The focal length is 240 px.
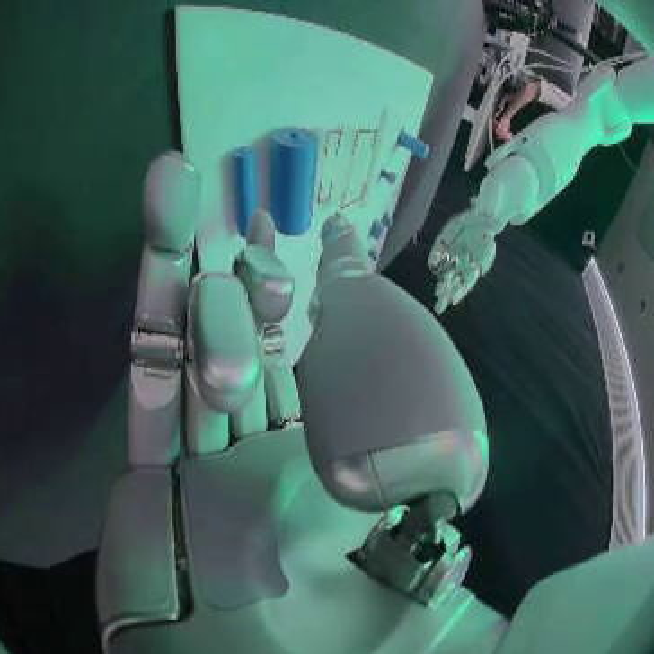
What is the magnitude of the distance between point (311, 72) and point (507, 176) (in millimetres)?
362

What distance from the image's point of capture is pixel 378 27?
142 mm

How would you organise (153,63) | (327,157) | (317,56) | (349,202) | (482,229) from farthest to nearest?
(482,229)
(349,202)
(327,157)
(317,56)
(153,63)

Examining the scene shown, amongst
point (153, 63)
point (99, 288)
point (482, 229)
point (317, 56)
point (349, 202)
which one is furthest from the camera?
point (482, 229)

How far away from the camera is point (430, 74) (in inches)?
10.39

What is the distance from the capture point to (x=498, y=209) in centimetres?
32.1

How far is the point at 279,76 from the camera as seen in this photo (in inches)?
4.21

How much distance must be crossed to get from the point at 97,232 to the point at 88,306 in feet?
0.114

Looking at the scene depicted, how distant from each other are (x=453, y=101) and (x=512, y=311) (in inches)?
43.78

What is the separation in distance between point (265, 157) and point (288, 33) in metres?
0.065

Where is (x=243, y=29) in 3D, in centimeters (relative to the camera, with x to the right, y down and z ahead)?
(-3.9, -11.6, 7.5)

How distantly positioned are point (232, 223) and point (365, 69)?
0.161m

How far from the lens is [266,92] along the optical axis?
0.107 metres

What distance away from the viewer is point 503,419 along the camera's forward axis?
83.2cm

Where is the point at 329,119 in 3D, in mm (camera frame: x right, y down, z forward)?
(5, -130, 161)

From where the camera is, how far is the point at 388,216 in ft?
1.291

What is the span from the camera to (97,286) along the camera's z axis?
3.41 inches

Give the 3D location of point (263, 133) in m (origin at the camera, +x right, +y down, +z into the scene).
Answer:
(-0.038, -0.093, 0.122)

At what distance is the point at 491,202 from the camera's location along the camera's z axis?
0.325m

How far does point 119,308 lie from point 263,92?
5.10 inches

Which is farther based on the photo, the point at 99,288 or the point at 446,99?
the point at 446,99

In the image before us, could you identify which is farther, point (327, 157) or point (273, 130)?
point (327, 157)
